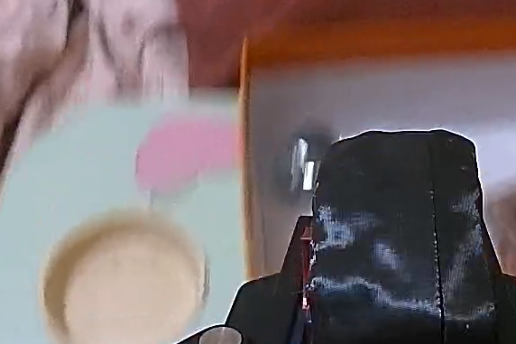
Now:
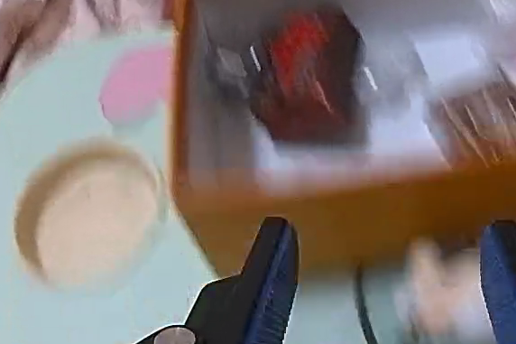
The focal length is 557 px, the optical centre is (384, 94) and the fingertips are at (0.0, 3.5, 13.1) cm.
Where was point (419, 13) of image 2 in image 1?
[465, 111]
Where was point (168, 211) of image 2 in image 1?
[210, 292]
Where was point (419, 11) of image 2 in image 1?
[466, 108]
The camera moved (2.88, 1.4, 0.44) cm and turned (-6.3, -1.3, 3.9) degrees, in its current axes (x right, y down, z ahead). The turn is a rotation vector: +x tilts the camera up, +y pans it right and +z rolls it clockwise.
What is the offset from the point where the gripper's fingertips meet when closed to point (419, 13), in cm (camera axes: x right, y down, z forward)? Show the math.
Match in image 1: (465, 111)
Lens distortion: small
With the camera's turn undone = (465, 111) rotated by (6.3, 1.3, -3.9) degrees = (477, 44)
Parallax in x = 477 - 419 = 58 px
Pixels from centre = 477 - 384 = 93 px
Depth = (focal length * move right - pixels from centre * move ahead) / parallax = (557 * 2.88 - 93 * 0.44) / 58 = (1604.16 - 40.92) / 58 = 1563.24 / 58 = 27.0 cm
Right of the camera = (x - centre x) * depth / focal length = (419 - 384) * 27.0 / 557 = 1.7 cm
Down from the camera = (y - centre y) * depth / focal length = (13 - 94) * 27.0 / 557 = -3.9 cm
From the fingertips = (right, down, depth) - fingertips = (1.7, -3.9, 27.0) - (0.0, 3.5, 13.1) = (1.7, -7.4, 13.9) cm
Between the fingers? no
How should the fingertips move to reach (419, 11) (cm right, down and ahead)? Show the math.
Match in image 1: (466, 108)
Lens distortion: small
With the camera's turn undone = (466, 108) rotated by (6.3, 1.3, -3.9) degrees = (478, 41)
Parallax in x = 478 - 419 = 59 px
Pixels from centre = 478 - 384 = 94 px
Depth = (focal length * move right - pixels from centre * move ahead) / parallax = (557 * 2.88 - 94 * 0.44) / 59 = (1604.16 - 41.36) / 59 = 1562.8 / 59 = 26.5 cm
Right of the camera = (x - centre x) * depth / focal length = (419 - 384) * 26.5 / 557 = 1.7 cm
Down from the camera = (y - centre y) * depth / focal length = (11 - 94) * 26.5 / 557 = -3.9 cm
From the fingertips = (right, down, depth) - fingertips = (1.7, -3.9, 26.5) - (0.0, 3.5, 13.1) = (1.7, -7.4, 13.4) cm
Between the fingers? no
